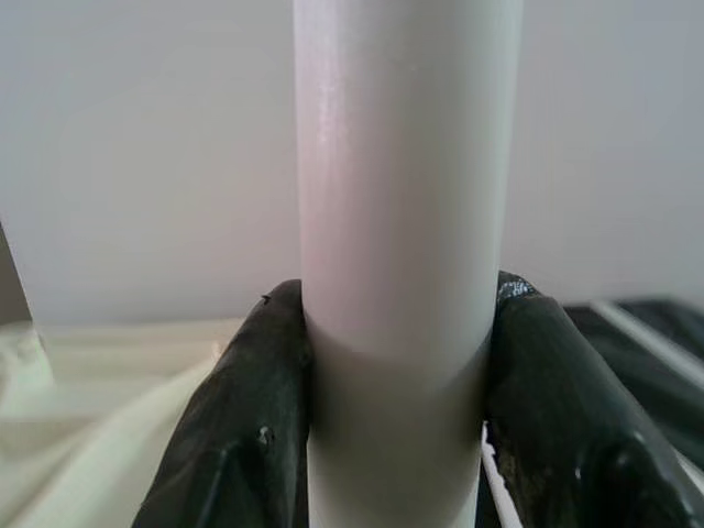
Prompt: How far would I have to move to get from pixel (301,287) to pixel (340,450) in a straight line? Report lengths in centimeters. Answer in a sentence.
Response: That's roughly 2.9 centimetres.

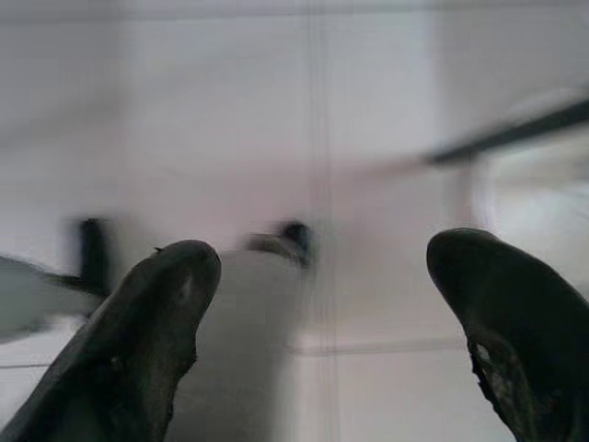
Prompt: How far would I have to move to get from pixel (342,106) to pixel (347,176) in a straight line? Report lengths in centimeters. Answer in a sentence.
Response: That's roughly 11.0 centimetres.

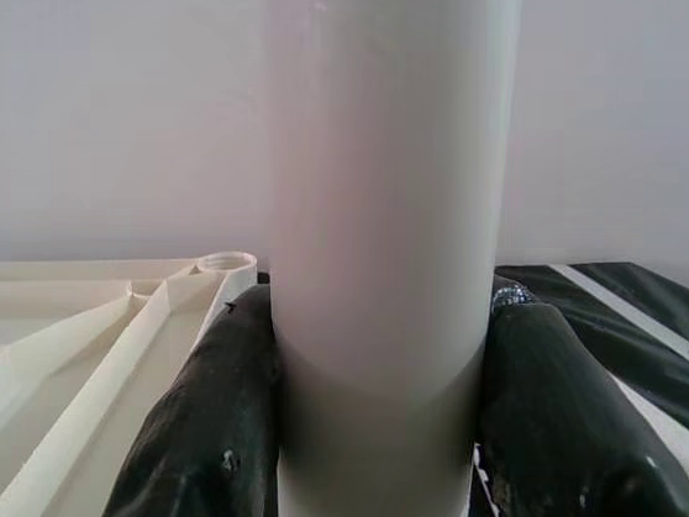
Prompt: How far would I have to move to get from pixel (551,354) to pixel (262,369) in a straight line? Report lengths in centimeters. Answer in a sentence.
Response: That's roughly 3.8 centimetres.

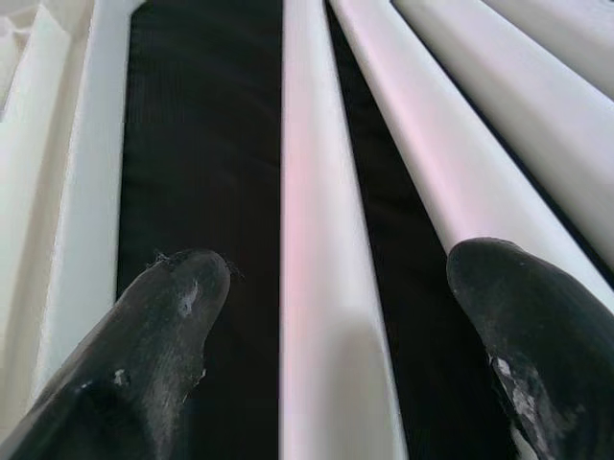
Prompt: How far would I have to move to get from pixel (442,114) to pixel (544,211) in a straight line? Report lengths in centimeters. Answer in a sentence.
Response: That's roughly 5.7 centimetres.

